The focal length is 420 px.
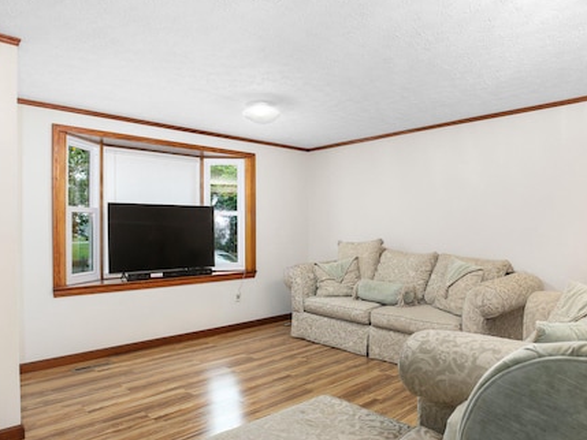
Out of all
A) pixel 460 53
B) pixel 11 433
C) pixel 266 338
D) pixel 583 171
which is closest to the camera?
pixel 11 433

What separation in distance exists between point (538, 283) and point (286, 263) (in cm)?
292

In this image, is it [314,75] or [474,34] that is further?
[314,75]

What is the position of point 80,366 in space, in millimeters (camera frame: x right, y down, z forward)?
(-1918, 1321, 3675)

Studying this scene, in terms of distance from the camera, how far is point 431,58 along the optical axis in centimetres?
285

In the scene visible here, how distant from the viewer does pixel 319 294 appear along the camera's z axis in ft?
15.8

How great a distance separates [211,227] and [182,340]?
1328 mm

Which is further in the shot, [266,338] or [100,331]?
[266,338]

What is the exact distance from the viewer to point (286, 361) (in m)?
3.93

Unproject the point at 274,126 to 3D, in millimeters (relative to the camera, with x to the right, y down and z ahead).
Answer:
(-217, -1017, 4628)

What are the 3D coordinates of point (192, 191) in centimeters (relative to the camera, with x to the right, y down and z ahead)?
(-128, -35, 525)

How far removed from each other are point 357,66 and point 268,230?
290cm

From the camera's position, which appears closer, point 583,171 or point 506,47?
point 506,47

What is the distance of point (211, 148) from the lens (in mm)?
4902

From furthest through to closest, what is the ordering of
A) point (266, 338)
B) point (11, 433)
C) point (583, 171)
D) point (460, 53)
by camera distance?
point (266, 338), point (583, 171), point (460, 53), point (11, 433)

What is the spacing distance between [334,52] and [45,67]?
197cm

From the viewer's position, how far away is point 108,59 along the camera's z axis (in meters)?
2.74

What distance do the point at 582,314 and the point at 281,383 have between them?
2139 millimetres

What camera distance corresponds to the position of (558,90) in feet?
11.8

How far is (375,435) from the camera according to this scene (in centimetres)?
158

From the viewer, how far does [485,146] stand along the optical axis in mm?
4376

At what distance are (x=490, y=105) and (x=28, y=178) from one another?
4187 mm

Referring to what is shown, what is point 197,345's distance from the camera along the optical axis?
175 inches
